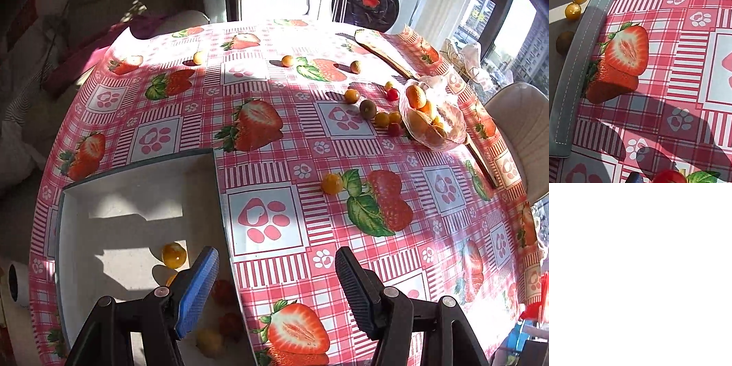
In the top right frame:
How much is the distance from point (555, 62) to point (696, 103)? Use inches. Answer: About 7.1 in.
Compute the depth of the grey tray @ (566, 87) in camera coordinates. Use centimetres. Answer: I'd estimate 17.4 cm.
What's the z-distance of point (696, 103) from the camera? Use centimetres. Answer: The camera is 14.2 cm from point (696, 103).
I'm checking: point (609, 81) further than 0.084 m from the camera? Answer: yes
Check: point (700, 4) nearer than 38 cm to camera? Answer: yes
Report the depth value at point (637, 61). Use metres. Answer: 0.179 m from the camera.
